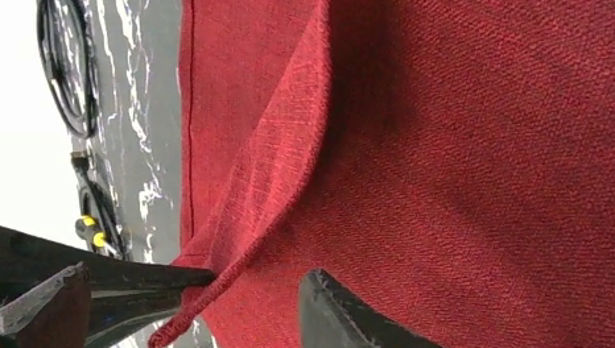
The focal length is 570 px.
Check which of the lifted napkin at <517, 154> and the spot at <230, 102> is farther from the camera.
spot at <230, 102>
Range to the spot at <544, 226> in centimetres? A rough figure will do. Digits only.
15
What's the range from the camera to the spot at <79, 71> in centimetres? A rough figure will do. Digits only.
51
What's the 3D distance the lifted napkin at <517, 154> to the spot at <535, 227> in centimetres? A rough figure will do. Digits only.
2
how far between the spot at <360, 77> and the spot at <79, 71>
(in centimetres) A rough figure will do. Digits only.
40
